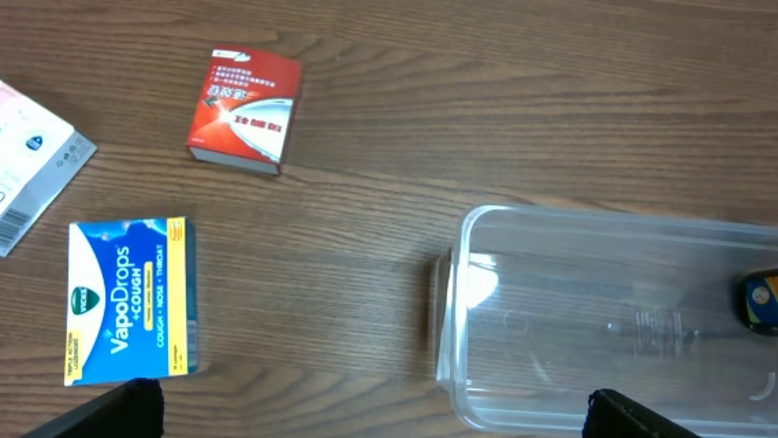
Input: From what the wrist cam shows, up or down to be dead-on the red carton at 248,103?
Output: up
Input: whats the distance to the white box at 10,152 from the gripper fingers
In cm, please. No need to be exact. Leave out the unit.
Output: 35
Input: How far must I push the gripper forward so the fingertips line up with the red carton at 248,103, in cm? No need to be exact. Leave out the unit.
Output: 28
